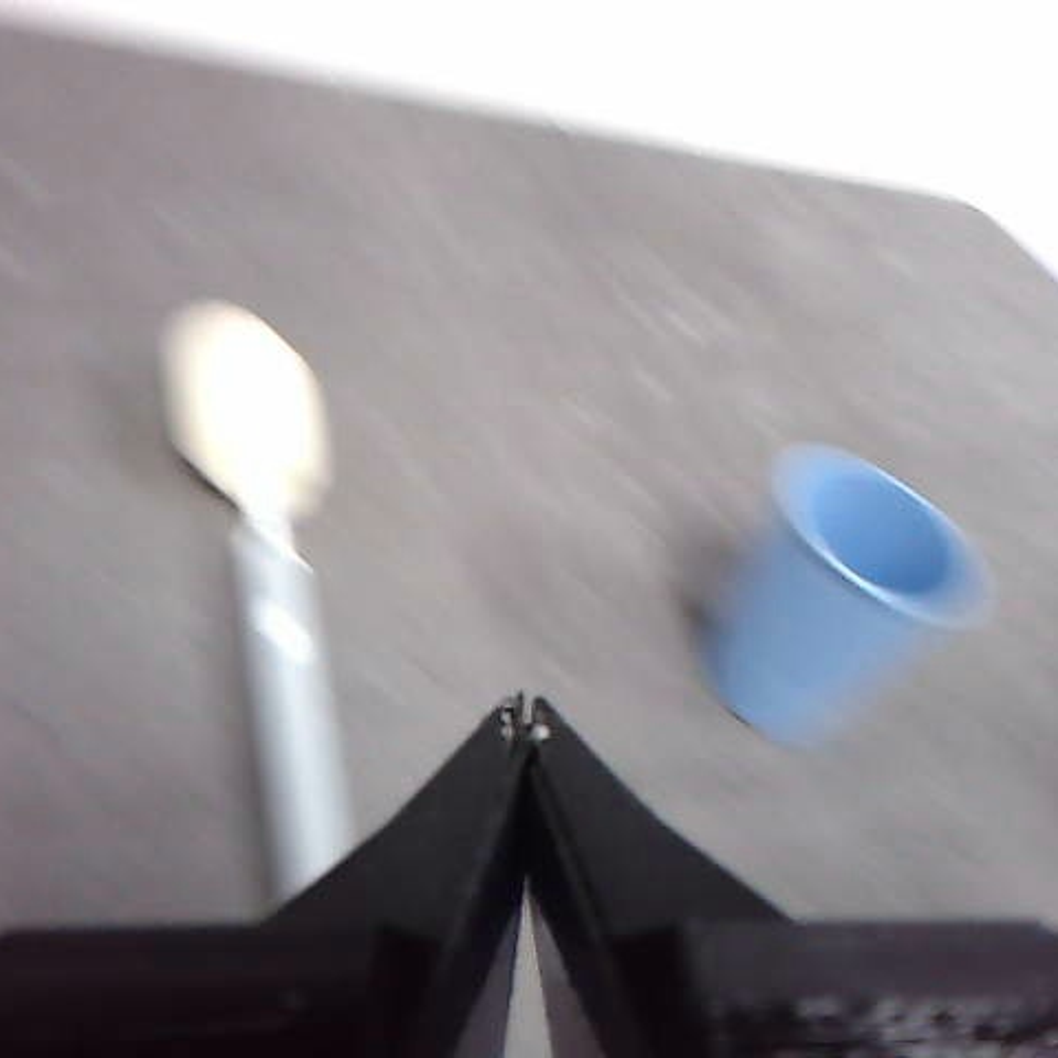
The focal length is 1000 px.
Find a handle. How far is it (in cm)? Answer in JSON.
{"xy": [309, 827], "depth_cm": 33.8}
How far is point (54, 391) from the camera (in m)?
0.459
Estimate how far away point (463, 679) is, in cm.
42.2
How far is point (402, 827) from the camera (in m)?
0.096
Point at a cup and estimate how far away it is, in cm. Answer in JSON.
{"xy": [818, 618], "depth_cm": 38.0}
